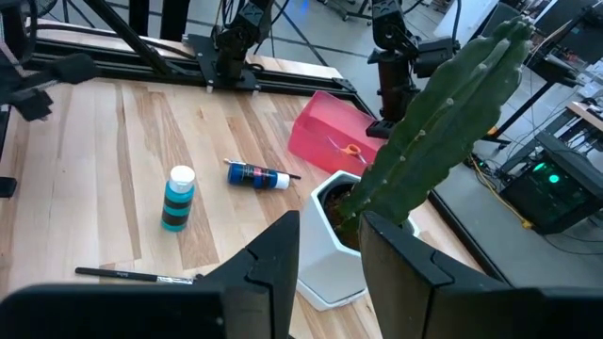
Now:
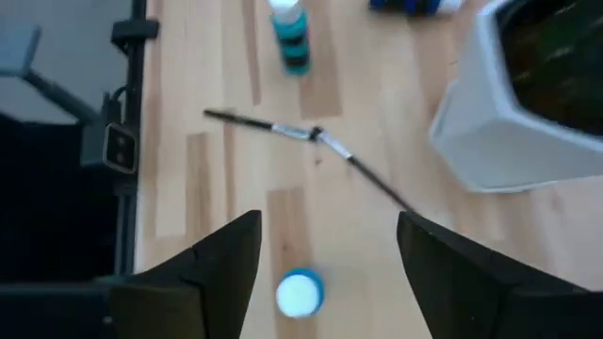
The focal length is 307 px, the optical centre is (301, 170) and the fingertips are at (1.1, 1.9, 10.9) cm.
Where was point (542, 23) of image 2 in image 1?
[338, 200]
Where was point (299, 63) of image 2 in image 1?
[178, 222]
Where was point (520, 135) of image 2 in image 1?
[347, 260]
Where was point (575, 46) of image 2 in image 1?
[355, 213]
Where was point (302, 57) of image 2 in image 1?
[183, 217]
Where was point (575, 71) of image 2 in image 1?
[357, 225]
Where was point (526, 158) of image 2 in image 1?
[351, 274]
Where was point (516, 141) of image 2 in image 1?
[346, 264]
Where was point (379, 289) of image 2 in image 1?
out of view
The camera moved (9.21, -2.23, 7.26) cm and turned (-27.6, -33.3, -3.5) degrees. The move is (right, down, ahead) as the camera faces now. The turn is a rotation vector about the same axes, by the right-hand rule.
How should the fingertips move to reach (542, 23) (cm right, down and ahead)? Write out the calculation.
Same point in image 1: (338, 200)
Lens distortion: small
Corrected for the turn = (338, 200) rotated by (27.6, 33.3, 3.5) degrees = (582, 36)
Parallax in x = 582 - 542 = 40 px
Pixels from centre = 582 - 301 = 281 px
Depth = (focal length * move right - pixels from centre * move ahead) / parallax = (307 * 9.21 - 281 * 7.26) / 40 = (2827.47 - 2040.06) / 40 = 787.41 / 40 = 19.7 cm
Right of the camera ≈ 15.6 cm
Down from the camera ≈ -9.6 cm
Offset = (right, down, depth) - fingertips = (15.6, -9.6, 19.7) - (1.1, 1.9, 10.9) = (14.5, -11.5, 8.8) cm
Would the fingertips close on that exact spot? no
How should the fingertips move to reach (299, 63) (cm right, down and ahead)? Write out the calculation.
Same point in image 1: (178, 222)
Lens distortion: small
Corrected for the turn = (178, 222) rotated by (27.6, 33.3, 3.5) degrees = (368, 65)
Parallax in x = 368 - 299 = 69 px
Pixels from centre = 368 - 301 = 67 px
Depth = (focal length * move right - pixels from centre * move ahead) / parallax = (307 * 9.21 - 67 * 7.26) / 69 = (2827.47 - 486.42) / 69 = 2341.05 / 69 = 33.9 cm
Right of the camera = (x - centre x) * depth / focal length = (299 - 301) * 33.9 / 307 = -0.2 cm
Down from the camera = (y - centre y) * depth / focal length = (63 - 170) * 33.9 / 307 = -11.8 cm
Offset = (right, down, depth) - fingertips = (-0.2, -11.8, 33.9) - (1.1, 1.9, 10.9) = (-1.3, -13.7, 23.0) cm
Would the fingertips close on that exact spot? no
